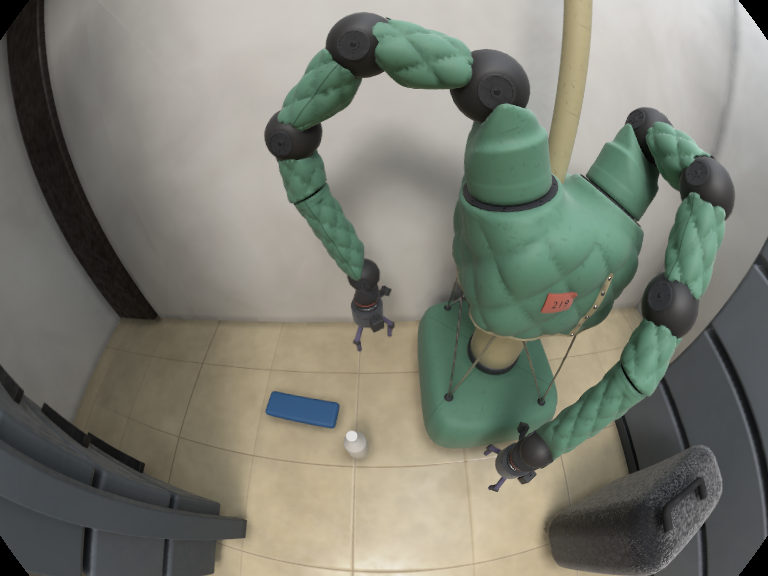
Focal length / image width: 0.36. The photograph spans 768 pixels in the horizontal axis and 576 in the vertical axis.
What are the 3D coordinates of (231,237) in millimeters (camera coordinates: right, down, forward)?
(-540, -179, 861)

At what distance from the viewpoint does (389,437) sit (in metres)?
0.826

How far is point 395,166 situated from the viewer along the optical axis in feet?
2.327

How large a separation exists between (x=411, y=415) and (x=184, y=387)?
96.5 centimetres

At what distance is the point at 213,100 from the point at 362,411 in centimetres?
108.9

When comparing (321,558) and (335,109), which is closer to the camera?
(335,109)

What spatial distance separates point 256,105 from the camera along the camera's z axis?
56.1cm

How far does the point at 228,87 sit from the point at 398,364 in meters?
1.083

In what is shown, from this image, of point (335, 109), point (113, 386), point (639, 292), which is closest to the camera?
point (335, 109)

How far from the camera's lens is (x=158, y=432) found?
0.759 meters

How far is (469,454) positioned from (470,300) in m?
0.595

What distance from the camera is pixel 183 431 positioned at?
0.785 metres

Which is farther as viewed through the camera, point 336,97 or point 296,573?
point 296,573

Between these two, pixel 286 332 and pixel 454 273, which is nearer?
pixel 454 273

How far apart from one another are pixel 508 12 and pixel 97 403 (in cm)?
224.2

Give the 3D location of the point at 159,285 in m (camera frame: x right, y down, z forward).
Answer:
(-1.086, -0.012, 1.023)

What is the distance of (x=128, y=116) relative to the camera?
48.5 centimetres

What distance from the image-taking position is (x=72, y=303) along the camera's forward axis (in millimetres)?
799

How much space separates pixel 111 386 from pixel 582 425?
6.048ft

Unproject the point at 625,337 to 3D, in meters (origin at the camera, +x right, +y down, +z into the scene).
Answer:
(1.253, 0.257, 1.024)

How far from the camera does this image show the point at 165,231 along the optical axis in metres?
0.819

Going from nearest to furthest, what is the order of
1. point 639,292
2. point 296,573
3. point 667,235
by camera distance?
point 296,573 → point 667,235 → point 639,292

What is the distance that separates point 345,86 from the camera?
30.7 cm
